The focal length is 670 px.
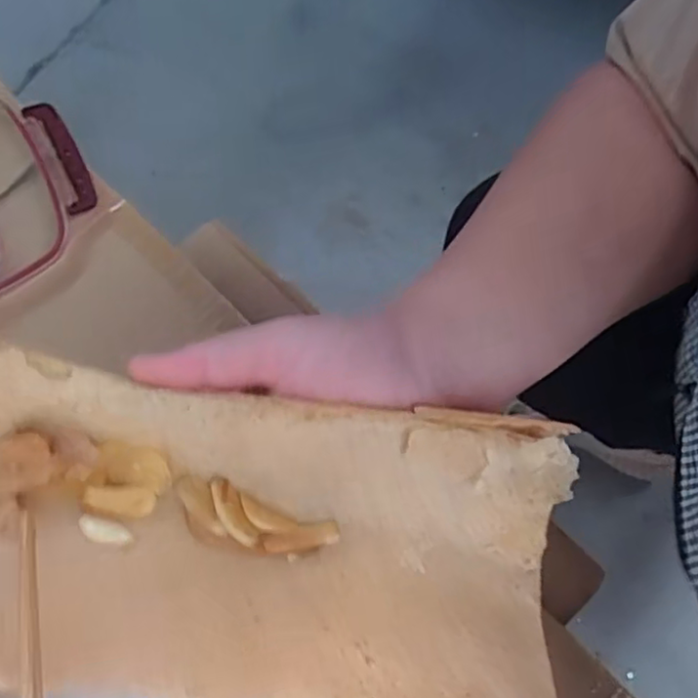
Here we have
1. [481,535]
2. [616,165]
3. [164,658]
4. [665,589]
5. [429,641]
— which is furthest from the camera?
[665,589]

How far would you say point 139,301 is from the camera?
0.488m

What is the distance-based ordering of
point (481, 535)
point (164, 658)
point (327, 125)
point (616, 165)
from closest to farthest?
point (164, 658), point (481, 535), point (616, 165), point (327, 125)

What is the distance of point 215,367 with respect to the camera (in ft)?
0.828

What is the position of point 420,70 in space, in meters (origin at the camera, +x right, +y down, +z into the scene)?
(0.101, -0.396, 0.988)

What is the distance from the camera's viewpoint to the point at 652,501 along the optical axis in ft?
2.752

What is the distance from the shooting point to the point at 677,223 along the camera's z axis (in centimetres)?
32.2

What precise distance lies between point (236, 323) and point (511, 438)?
284 millimetres

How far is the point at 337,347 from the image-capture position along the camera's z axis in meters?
0.266

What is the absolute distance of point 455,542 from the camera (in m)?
0.273

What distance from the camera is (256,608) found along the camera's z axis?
243mm

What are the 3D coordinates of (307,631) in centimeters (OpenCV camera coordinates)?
(-1.6, 10.4, 24.0)

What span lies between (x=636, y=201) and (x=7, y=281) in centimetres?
41.0

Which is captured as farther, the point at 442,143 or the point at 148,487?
the point at 442,143

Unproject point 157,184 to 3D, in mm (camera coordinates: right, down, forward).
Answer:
(-254, -216, 892)

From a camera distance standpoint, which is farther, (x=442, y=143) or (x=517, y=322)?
(x=442, y=143)

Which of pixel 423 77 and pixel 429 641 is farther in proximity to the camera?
pixel 423 77

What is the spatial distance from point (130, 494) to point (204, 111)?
755 millimetres

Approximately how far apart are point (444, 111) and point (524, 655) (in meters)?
0.844

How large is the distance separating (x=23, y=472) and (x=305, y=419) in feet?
0.355

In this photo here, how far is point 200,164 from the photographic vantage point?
894 millimetres

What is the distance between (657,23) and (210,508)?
299 mm

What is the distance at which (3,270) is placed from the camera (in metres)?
0.497
